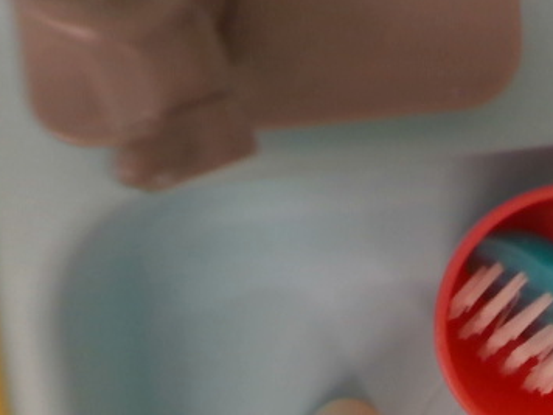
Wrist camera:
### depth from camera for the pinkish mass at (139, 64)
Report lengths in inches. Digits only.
4.9

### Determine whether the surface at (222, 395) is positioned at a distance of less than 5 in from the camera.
No.

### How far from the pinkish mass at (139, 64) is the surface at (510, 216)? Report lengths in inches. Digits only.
4.3

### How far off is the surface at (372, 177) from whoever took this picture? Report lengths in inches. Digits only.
9.1

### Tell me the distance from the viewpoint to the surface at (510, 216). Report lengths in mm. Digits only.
205

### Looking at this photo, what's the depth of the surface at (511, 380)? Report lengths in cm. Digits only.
21.4

